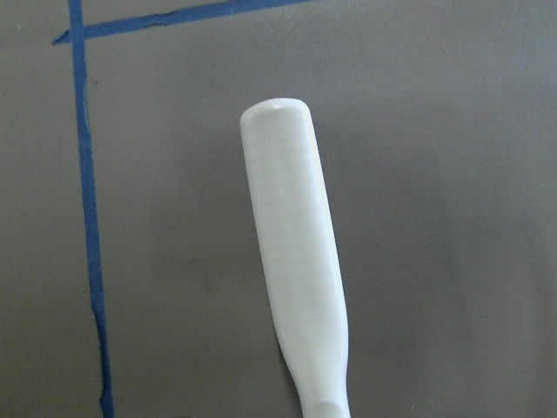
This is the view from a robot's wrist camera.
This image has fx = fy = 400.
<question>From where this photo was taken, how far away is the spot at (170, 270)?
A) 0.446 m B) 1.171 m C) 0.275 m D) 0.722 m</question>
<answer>C</answer>
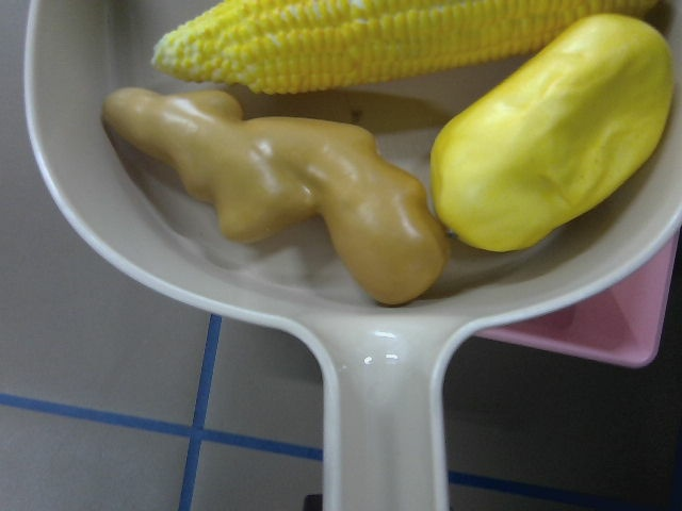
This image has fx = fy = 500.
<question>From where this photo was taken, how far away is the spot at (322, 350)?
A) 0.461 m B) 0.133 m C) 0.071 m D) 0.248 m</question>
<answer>B</answer>
